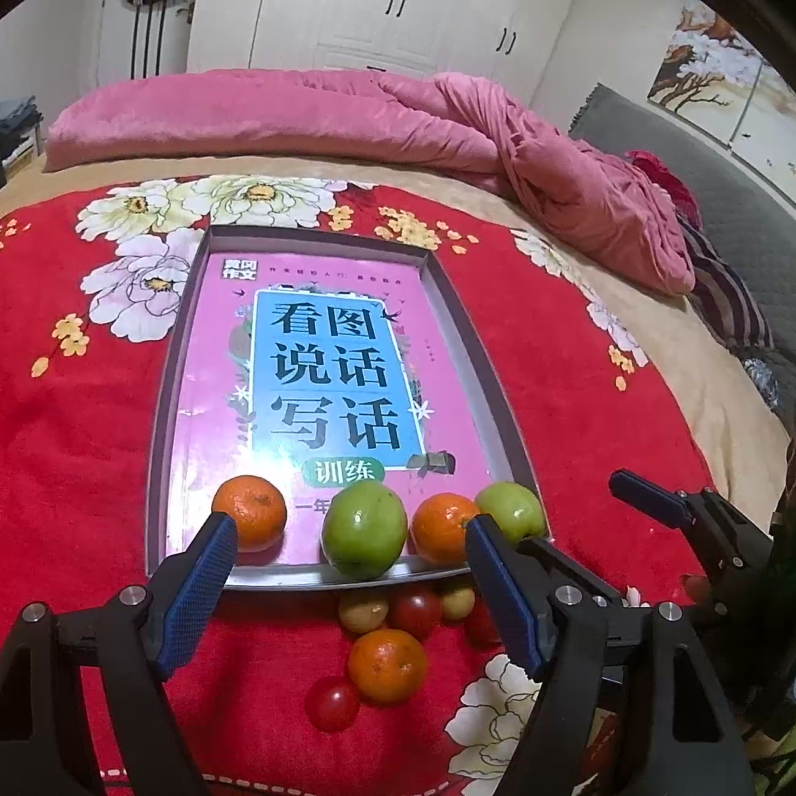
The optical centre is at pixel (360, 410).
Query: where is the larger green apple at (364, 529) relative to the camera? answer as x, y, z in m, using x right, y up, z backward.
Result: (0.004, -0.052, -0.175)
